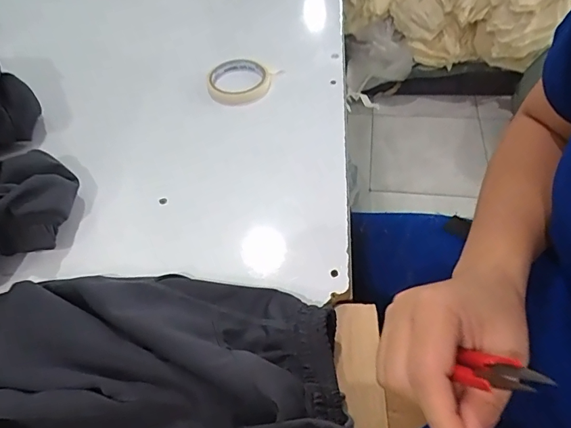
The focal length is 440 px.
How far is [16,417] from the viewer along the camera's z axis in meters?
0.353

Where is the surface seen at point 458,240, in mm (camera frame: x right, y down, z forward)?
(196, 29, 496)

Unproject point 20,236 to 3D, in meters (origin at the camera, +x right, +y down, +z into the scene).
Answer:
(-0.272, 0.023, 0.449)

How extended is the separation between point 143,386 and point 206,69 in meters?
1.347

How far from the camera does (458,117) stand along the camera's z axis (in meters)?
1.702

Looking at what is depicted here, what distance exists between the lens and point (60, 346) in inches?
15.07

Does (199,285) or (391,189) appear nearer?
(199,285)

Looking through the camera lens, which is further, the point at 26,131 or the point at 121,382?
the point at 26,131

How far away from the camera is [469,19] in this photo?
1.501 metres

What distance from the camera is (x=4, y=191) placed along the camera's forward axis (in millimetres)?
451

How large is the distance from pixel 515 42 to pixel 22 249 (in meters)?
1.604

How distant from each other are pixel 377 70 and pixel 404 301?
1544 millimetres

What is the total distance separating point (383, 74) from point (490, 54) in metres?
0.376

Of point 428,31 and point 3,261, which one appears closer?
point 3,261

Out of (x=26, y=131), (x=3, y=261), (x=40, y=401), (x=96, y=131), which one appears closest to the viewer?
(x=40, y=401)

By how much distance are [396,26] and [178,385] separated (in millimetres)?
1628

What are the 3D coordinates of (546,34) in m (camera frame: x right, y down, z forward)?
(0.876, -0.600, 1.467)

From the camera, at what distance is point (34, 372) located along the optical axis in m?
0.369

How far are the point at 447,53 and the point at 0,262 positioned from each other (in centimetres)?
158.2

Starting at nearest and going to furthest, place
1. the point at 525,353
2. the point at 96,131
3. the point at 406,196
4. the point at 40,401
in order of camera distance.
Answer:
the point at 525,353 < the point at 40,401 < the point at 96,131 < the point at 406,196

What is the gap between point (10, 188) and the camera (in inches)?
18.11

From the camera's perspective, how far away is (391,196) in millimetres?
1490

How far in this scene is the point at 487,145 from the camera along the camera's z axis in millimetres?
1614
